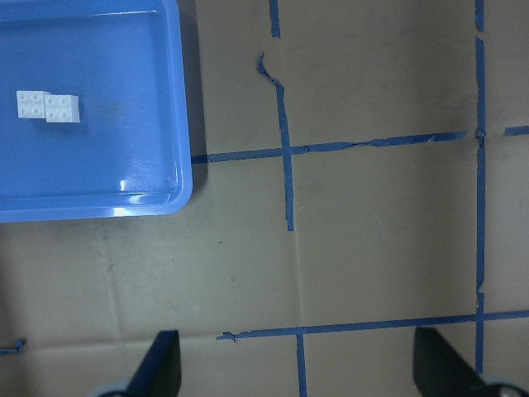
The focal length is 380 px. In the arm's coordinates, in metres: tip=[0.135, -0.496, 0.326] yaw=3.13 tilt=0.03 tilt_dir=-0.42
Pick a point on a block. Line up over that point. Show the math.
Block: pixel (30, 101)
Going straight down, the gripper lands at: (283, 217)
Gap right in the image: about -0.298 m
Gap up in the image: about 0.151 m
Image right, in the arm's axes = (cos(yaw), sin(yaw)) = (cos(3.13), sin(3.13)) = (-1.000, 0.012)
Image up, in the arm's axes = (-sin(yaw), cos(yaw)) = (-0.012, -1.000)
Move = gap right * image right + gap up * image up = -0.298 * (-1.000, 0.012) + 0.151 * (-0.012, -1.000) = (0.296, -0.155) m
Goal = tip + move = (0.135, -0.496) + (0.296, -0.155) = (0.431, -0.651) m
Length of the move = sqrt(0.296^2 + (-0.155)^2) = 0.334 m
Lined up before moving (within 0.02 m)? 0.334 >= 0.02, so no
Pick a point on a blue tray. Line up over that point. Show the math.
Blue tray: pixel (111, 53)
Going straight down, the gripper lands at: (283, 217)
Gap right in the image: about -0.203 m
Gap up in the image: about 0.207 m
Image right, in the arm's axes = (cos(yaw), sin(yaw)) = (cos(3.13), sin(3.13)) = (-1.000, 0.012)
Image up, in the arm's axes = (-sin(yaw), cos(yaw)) = (-0.012, -1.000)
Move = gap right * image right + gap up * image up = -0.203 * (-1.000, 0.012) + 0.207 * (-0.012, -1.000) = (0.201, -0.209) m
Goal = tip + move = (0.135, -0.496) + (0.201, -0.209) = (0.336, -0.705) m
Length of the move = sqrt(0.201^2 + (-0.209)^2) = 0.290 m
Lined up before moving (within 0.02 m)? 0.290 >= 0.02, so no
